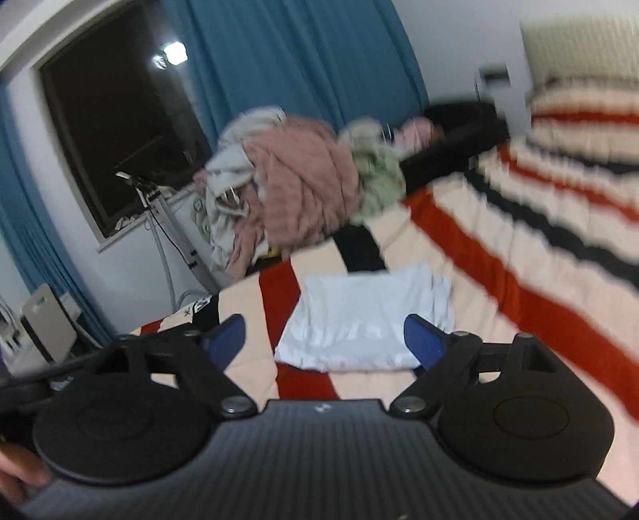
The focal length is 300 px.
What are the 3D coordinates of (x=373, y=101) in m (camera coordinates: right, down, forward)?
(0.311, -0.943, 1.728)

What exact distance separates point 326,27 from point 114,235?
6.018 ft

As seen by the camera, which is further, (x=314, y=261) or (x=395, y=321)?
(x=314, y=261)

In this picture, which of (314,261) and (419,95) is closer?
(314,261)

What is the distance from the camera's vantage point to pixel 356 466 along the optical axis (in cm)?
4.1

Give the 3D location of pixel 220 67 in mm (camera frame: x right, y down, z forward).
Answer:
(-580, -1008, 1357)

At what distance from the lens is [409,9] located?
1.313 metres

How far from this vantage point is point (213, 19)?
1.227 m

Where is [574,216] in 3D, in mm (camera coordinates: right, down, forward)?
(463, -59, 403)

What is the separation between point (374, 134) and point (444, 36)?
0.793 m

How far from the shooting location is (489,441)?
0.136ft

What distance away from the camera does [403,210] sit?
64.0 cm

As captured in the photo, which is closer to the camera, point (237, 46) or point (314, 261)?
point (314, 261)

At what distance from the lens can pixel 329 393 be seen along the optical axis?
1.184 feet

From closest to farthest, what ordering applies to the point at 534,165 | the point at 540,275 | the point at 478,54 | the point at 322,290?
the point at 540,275 → the point at 322,290 → the point at 534,165 → the point at 478,54

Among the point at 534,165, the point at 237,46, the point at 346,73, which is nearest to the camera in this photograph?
the point at 534,165

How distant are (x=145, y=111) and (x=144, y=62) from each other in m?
0.330

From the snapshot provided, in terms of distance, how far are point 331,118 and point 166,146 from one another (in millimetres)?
1016

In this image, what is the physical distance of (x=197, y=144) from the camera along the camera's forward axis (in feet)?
5.294

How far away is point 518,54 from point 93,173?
2.448 meters

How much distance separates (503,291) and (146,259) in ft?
6.127

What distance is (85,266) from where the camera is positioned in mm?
1505

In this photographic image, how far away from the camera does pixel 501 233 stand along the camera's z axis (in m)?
0.467
